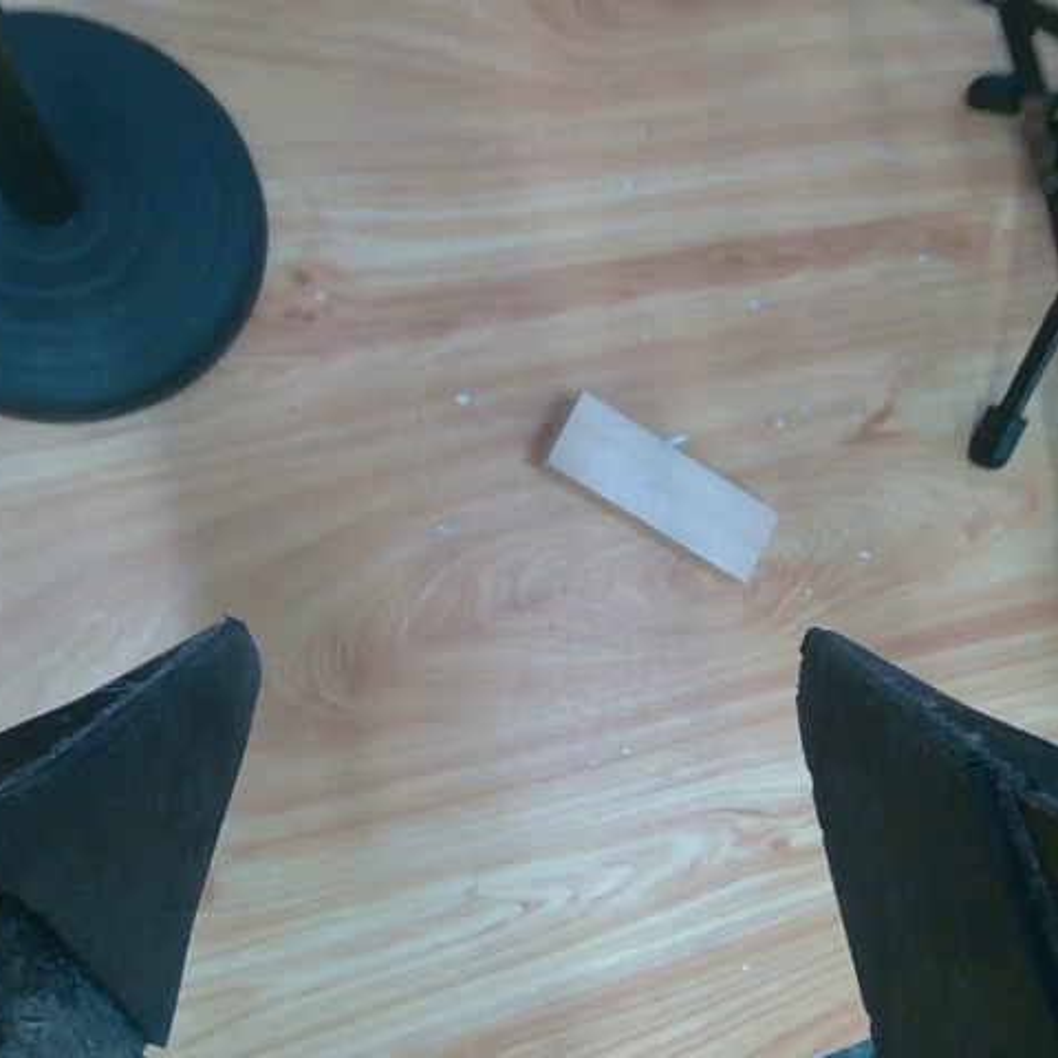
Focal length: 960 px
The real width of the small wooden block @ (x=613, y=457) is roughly 2.4cm.
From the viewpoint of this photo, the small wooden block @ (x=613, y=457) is 28.9cm away.
